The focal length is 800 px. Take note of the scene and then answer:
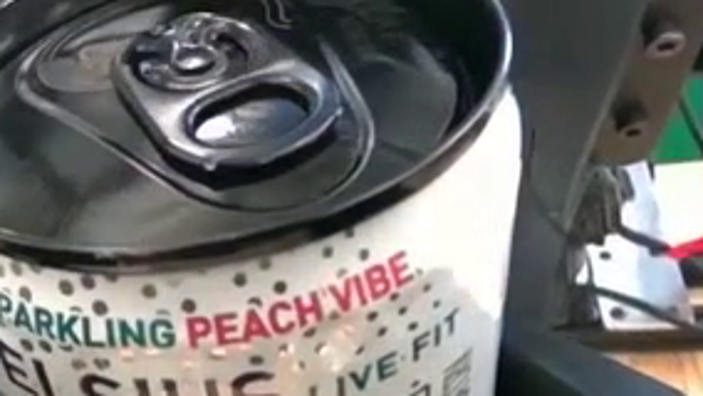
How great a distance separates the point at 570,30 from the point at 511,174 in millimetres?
68

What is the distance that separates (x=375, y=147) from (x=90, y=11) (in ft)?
0.130

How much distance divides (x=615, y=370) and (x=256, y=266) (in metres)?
0.046

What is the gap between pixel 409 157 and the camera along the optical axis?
0.070m

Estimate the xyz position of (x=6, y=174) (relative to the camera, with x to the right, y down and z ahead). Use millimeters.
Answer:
(-33, -2, 72)

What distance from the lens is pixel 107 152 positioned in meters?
0.073

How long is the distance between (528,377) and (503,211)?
24 mm

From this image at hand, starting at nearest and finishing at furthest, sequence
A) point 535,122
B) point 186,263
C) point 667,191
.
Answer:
point 186,263 → point 535,122 → point 667,191

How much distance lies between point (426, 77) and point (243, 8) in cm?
2.3

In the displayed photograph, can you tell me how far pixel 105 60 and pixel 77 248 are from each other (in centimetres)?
3.1

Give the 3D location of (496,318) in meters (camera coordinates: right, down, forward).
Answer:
(0.013, 0.011, 0.081)

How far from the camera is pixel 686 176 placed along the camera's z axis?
0.675 m

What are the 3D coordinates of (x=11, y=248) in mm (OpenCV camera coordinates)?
(-27, 4, 59)

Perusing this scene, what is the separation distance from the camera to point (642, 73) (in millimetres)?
147

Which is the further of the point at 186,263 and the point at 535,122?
the point at 535,122

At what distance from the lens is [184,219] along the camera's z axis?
66 mm

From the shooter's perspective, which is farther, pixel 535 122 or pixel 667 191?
pixel 667 191

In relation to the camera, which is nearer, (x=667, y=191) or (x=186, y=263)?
(x=186, y=263)

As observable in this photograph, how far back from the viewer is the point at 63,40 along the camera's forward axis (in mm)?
86

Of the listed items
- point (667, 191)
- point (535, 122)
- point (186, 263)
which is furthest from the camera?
point (667, 191)

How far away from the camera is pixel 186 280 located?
0.059m

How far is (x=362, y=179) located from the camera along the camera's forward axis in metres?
0.069

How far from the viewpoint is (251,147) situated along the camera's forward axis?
0.070m
